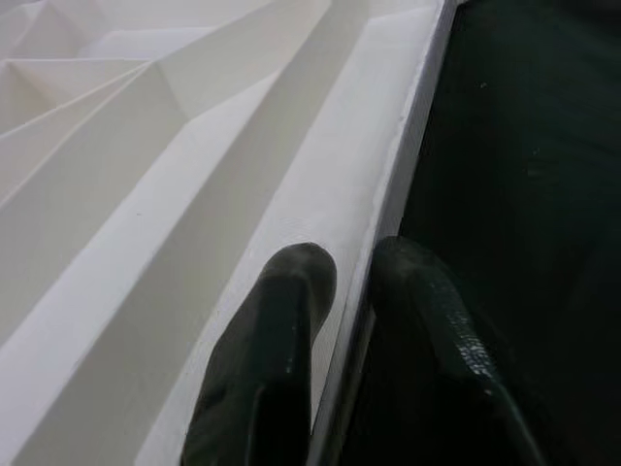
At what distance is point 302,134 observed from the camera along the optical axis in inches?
7.09

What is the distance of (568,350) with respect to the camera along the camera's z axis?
0.11 meters

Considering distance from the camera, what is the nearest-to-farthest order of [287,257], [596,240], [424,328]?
[424,328] < [287,257] < [596,240]

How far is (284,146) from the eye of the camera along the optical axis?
169 mm

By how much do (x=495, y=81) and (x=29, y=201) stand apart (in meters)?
0.21

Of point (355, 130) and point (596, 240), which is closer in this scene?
point (596, 240)

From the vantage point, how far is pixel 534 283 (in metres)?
0.12

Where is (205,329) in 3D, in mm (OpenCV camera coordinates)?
(-33, 29, 118)

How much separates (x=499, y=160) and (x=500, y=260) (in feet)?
0.16

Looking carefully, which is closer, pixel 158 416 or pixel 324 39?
pixel 158 416

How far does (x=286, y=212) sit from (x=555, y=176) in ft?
0.34

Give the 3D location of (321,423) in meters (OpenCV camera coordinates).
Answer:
(0.001, 0.039, 0.079)

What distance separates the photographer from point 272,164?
0.16m

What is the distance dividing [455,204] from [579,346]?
0.194 ft

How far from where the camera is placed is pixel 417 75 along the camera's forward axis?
0.17 m

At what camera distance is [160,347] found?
0.345 ft

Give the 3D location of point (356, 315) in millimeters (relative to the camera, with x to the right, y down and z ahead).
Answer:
(9, 19, 89)

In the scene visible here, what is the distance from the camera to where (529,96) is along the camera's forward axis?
17.9 centimetres

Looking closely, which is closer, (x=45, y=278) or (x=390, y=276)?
(x=390, y=276)

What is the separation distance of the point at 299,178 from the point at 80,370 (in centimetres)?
10.5

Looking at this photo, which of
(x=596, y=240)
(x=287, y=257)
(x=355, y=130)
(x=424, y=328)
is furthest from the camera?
(x=355, y=130)

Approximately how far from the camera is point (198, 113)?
20.6 cm

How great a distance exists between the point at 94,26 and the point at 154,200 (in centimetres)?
21.7
